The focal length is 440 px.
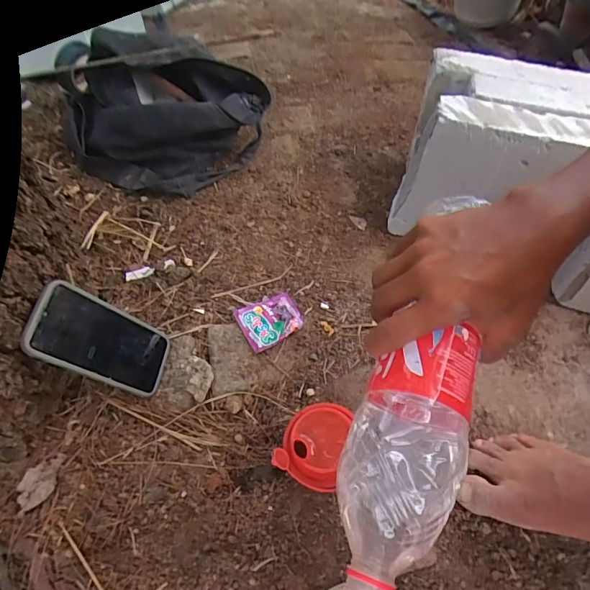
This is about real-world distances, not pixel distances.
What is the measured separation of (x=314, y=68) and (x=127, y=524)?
43.02 inches

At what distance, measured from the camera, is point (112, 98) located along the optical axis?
0.82 m

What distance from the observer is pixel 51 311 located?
17.36 inches

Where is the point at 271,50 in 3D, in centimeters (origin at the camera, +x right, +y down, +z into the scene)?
(-6.2, -64.9, 116.2)

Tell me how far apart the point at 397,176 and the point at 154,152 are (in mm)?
446

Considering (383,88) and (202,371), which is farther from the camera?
(383,88)

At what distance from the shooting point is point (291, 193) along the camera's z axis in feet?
2.56

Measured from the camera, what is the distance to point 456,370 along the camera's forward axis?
0.994ft

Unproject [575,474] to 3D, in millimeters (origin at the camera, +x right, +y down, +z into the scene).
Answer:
(273, 174, 426)

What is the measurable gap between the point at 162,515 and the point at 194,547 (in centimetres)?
4.9

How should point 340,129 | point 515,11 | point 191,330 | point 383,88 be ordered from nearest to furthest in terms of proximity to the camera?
1. point 191,330
2. point 340,129
3. point 383,88
4. point 515,11

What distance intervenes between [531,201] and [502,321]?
0.09 metres

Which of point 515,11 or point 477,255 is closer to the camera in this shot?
point 477,255

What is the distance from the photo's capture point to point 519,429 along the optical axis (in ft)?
1.68

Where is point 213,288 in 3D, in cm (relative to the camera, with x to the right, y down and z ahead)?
(-12.0, -1.0, 64.6)

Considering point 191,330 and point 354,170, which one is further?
point 354,170

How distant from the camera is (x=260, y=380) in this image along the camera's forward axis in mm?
526

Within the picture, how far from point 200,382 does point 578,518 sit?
0.40m

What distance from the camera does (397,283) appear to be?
1.072 feet

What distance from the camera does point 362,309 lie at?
0.60 meters

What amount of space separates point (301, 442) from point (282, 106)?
77.7 centimetres

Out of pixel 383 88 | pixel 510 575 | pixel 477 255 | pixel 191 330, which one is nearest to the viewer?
pixel 477 255

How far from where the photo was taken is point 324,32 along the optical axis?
1369mm
